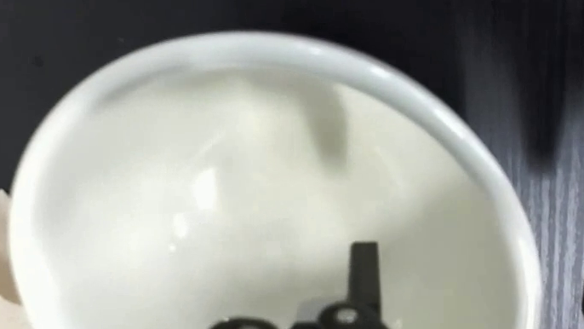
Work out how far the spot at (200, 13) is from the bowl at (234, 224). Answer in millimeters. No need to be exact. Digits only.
63
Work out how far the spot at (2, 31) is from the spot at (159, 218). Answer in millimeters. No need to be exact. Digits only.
75
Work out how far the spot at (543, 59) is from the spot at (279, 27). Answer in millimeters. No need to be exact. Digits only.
76
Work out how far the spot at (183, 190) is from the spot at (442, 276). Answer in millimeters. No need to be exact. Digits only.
79
